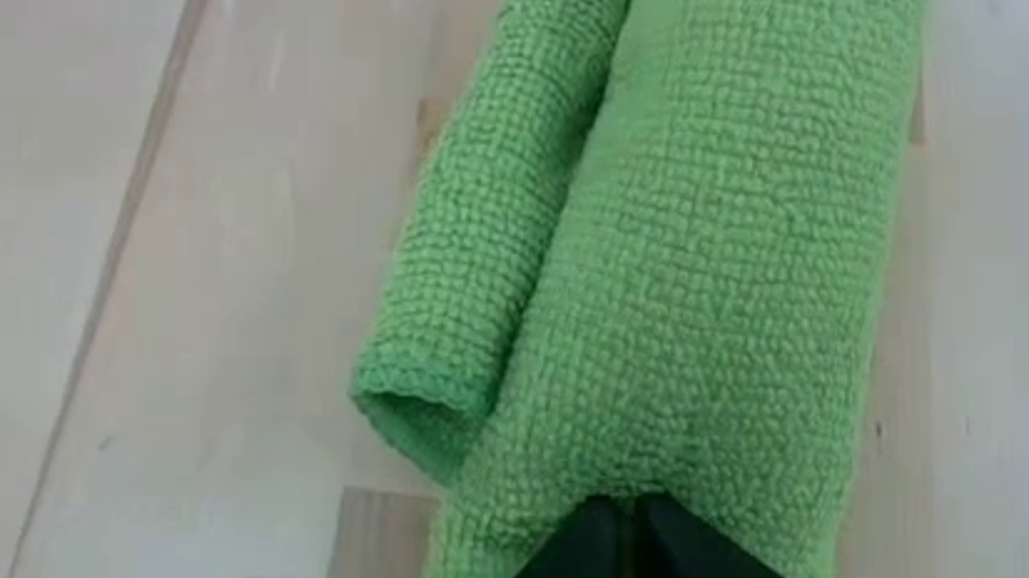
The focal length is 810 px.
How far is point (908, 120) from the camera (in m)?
0.114
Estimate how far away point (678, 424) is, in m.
0.101
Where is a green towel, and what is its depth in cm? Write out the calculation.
Pixel: (621, 347)
Edge pixels: (398, 255), (870, 333)
Size in pixels = sqrt((870 - 398)^2 + (333 - 255)^2) = 478 px
Actual size ≈ 6.3 cm
Depth = focal length * actual size / size in pixels = 810 * 6.3 / 478 = 10.7 cm
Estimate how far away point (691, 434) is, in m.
0.101
